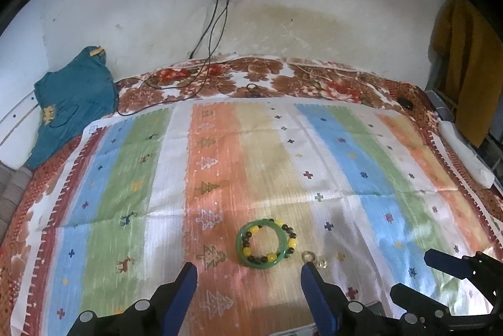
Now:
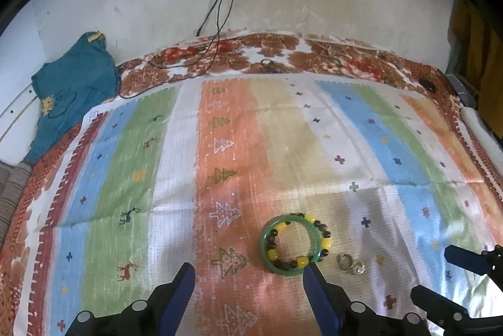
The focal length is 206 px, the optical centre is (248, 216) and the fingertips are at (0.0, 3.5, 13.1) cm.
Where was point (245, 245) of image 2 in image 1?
[224, 244]
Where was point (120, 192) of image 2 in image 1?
[120, 199]
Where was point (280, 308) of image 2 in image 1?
[253, 294]
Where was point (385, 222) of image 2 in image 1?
[347, 226]
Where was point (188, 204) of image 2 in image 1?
[178, 210]
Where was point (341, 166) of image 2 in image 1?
[309, 180]
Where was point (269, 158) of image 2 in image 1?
[247, 173]
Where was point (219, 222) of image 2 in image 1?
[203, 225]
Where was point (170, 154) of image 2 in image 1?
[164, 168]
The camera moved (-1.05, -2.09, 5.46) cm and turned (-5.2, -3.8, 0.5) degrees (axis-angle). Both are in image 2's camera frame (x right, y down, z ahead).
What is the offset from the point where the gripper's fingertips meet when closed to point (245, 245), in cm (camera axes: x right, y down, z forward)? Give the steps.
Match in image 1: (224, 244)
Lens distortion: small
Corrected for the turn = (224, 244) rotated by (5.2, 3.8, -0.5) degrees = (238, 225)
Shift in y = 225 - 245 = -20 px
Pixels from centre = 225 - 216 = 9 px
Depth = (focal length * move down - pixels from centre * move ahead) / shift = (206 * (-2.09) - 9 * 5.46) / (-20) = (-430.54 - 49.14) / (-20) = -479.68 / (-20) = 24.0 cm
Right of the camera = (x - centre x) * depth / focal length = (245 - 248) * 24.0 / 206 = -0.3 cm
Down from the camera = (y - centre y) * depth / focal length = (245 - 216) * 24.0 / 206 = 3.4 cm
Offset = (right, down, depth) - fingertips = (-0.3, 3.4, 24.0) - (0.0, 3.5, 13.1) = (-0.3, -0.1, 10.9) cm
Would closing now pinch that exact spot? no
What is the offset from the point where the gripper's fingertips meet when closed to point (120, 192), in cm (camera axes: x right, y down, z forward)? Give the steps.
Match in image 1: (120, 199)
Lens distortion: too large to triangulate
Depth by eye ≈ 27.6 cm
Right of the camera ≈ -20.1 cm
Down from the camera ≈ -3.8 cm
Offset = (right, down, depth) - fingertips = (-20.1, -3.8, 27.6) - (0.0, 3.5, 13.1) = (-20.1, -7.3, 14.5) cm
Would closing now pinch that exact spot? no
